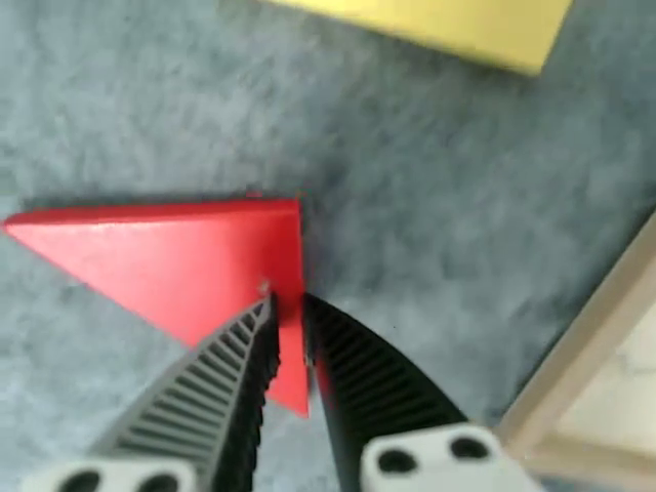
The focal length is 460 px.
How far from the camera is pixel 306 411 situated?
146 millimetres

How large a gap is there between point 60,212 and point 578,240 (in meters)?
0.131

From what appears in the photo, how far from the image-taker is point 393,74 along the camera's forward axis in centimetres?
10.1

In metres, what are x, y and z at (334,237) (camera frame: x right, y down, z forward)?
(0.002, -0.003, 0.120)

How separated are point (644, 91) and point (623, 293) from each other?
51 mm

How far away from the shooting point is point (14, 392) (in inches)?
5.55

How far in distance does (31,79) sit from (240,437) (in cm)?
8.8

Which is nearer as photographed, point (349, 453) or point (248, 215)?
point (349, 453)

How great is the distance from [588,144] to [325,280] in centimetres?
7.2

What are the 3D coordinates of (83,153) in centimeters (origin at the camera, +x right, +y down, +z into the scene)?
(-5.7, -2.2, 10.9)

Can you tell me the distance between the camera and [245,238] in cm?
11.4

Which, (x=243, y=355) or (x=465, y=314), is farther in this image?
(x=465, y=314)

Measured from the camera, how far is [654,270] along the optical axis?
11.8 centimetres

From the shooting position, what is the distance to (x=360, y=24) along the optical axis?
97mm

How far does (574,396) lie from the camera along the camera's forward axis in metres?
0.137

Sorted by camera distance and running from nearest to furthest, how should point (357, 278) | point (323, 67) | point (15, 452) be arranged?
point (323, 67) → point (357, 278) → point (15, 452)

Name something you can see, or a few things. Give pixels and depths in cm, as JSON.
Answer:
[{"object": "red triangle", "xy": [175, 257], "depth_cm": 11.7}]

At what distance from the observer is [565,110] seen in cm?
10.6
